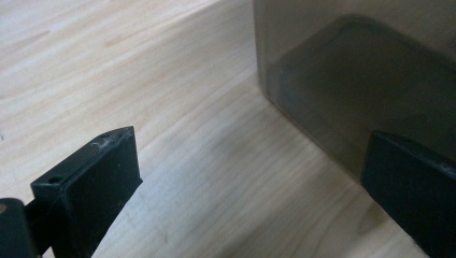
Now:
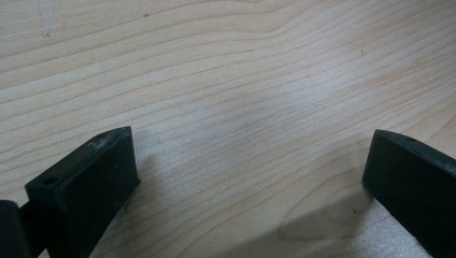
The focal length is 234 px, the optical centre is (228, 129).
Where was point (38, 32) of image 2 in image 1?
out of view
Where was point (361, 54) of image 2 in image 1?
[167, 239]
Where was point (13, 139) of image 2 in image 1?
out of view
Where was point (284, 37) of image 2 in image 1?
hidden
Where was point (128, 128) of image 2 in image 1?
on the gripper
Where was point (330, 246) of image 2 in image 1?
out of view
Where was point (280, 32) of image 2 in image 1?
hidden
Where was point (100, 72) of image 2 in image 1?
out of view
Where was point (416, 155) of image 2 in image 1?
on the gripper
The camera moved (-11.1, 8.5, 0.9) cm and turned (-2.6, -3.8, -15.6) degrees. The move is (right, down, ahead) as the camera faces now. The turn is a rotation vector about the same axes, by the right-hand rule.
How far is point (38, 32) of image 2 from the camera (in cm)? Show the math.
In image 1: out of view, so can't triangulate
Estimated depth ~ 12.9 cm
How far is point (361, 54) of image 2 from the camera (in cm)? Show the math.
In image 1: (167, 239)
Lens distortion: small
Corrected for the turn = (167, 239) rotated by (2.6, 3.8, 15.6) degrees = (159, 207)
Disparity in x = 159 - 361 = -202 px
Pixels from centre = 159 - 228 = -69 px
Depth = (focal length * move right - pixels from centre * move ahead) / disparity = (234 * (-11.1) - (-69) * 0.9) / (-202) = (-2597.4 - (-62.1)) / (-202) = -2535.3 / (-202) = 12.6 cm
